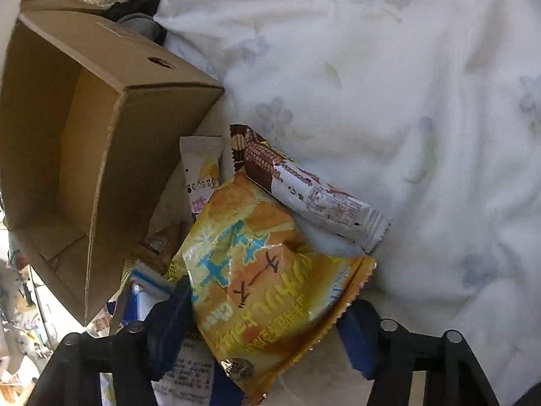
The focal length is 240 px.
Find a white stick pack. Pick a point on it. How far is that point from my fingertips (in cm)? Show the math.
Where the fingertips would meet: at (264, 283), depth: about 12.9 cm
White stick pack: at (200, 168), depth: about 14.2 cm
Forward = object depth - fingertip depth = 14.2 - 12.9 = 1.3 cm
Right of the fingertips: about -3.9 cm
Down from the fingertips: about -6.6 cm
Straight-line distance = sqrt(forward^2 + right^2 + down^2) = sqrt(1.3^2 + (-3.9)^2 + (-6.6)^2) = 7.8 cm
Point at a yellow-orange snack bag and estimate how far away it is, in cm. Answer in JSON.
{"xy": [267, 270], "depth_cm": 8.8}
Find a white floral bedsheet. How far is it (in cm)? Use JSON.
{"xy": [427, 113], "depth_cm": 7.1}
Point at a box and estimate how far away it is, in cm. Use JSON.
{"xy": [89, 176], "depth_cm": 22.4}
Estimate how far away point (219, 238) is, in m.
0.102
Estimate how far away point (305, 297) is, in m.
0.083
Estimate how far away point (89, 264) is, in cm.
12.8
